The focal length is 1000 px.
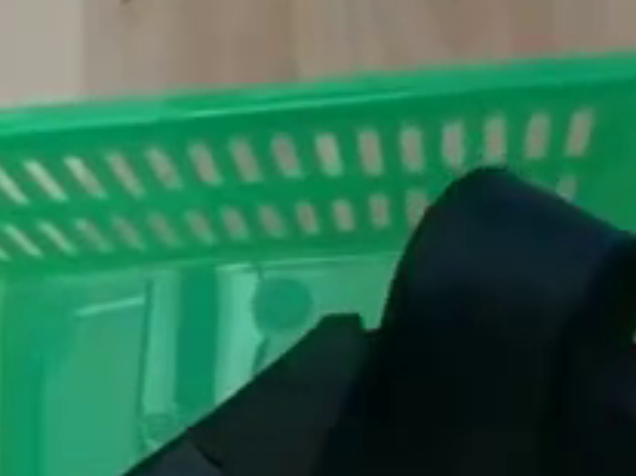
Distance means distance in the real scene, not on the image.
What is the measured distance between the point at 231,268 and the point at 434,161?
0.055 meters

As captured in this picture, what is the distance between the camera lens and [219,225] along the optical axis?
19.0 centimetres

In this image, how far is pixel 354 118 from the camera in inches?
6.12

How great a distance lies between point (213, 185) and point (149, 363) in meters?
0.046

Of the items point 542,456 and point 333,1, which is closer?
point 542,456

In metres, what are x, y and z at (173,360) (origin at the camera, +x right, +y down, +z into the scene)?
(-0.028, 0.024, 0.201)

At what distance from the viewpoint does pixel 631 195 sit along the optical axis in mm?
170

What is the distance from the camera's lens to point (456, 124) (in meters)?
0.158

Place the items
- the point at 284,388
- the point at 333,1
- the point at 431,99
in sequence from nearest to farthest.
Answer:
the point at 284,388 → the point at 431,99 → the point at 333,1

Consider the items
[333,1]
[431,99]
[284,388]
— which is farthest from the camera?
[333,1]

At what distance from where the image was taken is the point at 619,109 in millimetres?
154

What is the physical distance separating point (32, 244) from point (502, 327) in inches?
4.77

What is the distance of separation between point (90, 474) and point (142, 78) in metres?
0.084

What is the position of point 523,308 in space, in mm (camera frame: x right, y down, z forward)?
(20, 7, 98)

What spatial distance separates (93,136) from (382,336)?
72 millimetres

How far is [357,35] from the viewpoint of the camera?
215mm

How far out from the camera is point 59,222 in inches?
7.33

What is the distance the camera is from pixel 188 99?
15.5cm

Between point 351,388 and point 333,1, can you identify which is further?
point 333,1

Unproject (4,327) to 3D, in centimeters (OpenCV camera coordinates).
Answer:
(-6.3, 1.8, 20.6)

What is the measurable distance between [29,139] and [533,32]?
0.359 ft

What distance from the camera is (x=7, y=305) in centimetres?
20.7
